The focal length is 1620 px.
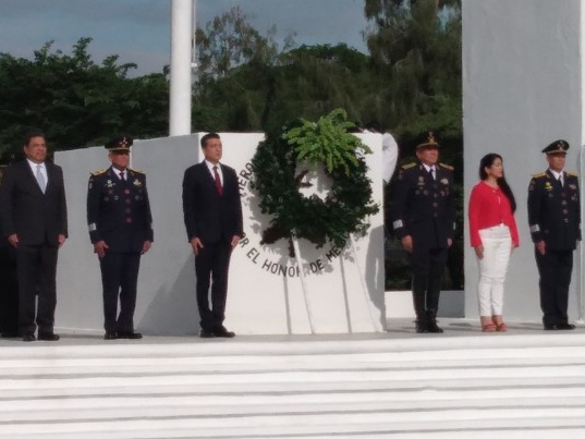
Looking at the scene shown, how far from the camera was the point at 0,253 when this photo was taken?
1440cm

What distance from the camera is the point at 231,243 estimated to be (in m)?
13.4

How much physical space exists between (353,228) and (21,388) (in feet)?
14.4

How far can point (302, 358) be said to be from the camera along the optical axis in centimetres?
1152

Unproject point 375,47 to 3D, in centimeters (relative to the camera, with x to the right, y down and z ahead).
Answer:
(233, -484, 4562)

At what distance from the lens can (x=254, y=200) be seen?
14423mm

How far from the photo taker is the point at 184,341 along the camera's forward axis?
12.7 metres

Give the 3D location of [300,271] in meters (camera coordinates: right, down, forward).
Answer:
(0.07, 0.47, 14.47)

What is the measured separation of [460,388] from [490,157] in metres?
3.05

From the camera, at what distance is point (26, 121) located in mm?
44966

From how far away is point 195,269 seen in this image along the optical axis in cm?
1393

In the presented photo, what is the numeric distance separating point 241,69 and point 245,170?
38088 millimetres

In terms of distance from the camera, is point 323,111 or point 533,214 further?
point 323,111

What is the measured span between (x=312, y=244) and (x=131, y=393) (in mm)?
3837

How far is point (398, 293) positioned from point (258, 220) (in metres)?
5.98

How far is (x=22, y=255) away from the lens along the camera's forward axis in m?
12.9

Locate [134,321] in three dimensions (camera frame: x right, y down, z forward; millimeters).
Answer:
(-1499, 972, 15469)

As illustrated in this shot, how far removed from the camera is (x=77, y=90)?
4386 centimetres

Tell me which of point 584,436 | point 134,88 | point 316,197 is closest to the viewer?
point 584,436

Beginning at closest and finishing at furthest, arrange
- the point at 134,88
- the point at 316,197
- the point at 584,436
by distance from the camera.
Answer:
1. the point at 584,436
2. the point at 316,197
3. the point at 134,88

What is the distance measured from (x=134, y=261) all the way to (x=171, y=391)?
105 inches

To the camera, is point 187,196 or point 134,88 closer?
point 187,196

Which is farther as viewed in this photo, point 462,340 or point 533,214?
point 533,214
